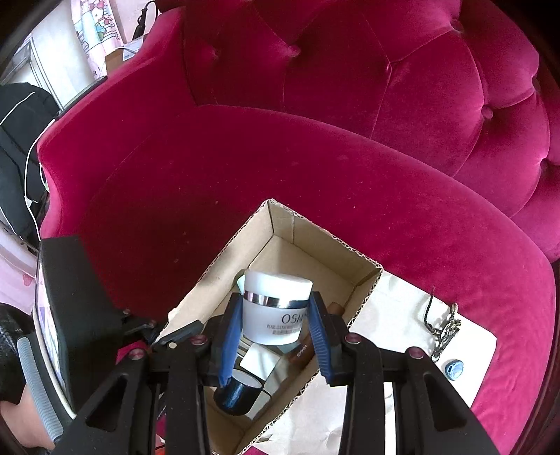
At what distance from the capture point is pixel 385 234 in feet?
0.755

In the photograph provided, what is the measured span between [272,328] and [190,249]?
0.574 feet

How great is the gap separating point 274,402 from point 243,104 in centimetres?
49.5

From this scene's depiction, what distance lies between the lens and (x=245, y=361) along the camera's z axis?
0.533 feet

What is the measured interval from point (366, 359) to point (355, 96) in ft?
1.171

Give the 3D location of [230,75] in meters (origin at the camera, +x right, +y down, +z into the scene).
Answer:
(-0.097, -0.339, 0.327)

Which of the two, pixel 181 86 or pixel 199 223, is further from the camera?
pixel 181 86

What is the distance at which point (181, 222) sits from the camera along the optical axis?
25.4cm

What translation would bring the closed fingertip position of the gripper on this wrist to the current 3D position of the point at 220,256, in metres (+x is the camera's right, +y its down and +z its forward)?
(-0.048, -0.025, 0.036)

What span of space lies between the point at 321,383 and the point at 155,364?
0.540ft

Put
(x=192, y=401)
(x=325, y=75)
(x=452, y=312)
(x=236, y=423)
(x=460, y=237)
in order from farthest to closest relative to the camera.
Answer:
(x=325, y=75)
(x=460, y=237)
(x=452, y=312)
(x=236, y=423)
(x=192, y=401)

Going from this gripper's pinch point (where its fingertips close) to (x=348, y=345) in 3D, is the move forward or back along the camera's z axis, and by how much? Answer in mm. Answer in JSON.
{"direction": "back", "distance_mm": 58}

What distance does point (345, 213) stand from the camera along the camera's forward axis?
9.65 inches

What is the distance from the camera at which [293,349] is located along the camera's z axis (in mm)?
174

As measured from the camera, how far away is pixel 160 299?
8.30 inches

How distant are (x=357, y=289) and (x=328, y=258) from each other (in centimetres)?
4.2

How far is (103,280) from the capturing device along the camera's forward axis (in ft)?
0.728

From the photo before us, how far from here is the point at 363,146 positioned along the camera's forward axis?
29.6 cm

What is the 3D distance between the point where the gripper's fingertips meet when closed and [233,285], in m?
0.098

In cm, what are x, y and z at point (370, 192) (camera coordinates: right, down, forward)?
(12.0, -6.5, 25.6)

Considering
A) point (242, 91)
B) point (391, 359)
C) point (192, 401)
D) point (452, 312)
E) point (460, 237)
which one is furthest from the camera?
point (242, 91)

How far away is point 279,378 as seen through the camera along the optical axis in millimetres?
170

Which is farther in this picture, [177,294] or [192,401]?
[177,294]

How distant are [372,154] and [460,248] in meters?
0.192

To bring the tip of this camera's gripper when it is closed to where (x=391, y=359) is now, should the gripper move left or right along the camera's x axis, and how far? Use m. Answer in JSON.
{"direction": "right", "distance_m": 0.044}

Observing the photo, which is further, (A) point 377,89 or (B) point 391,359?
(A) point 377,89

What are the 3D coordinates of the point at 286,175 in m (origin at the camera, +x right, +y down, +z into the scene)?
(0.010, -0.089, 0.275)
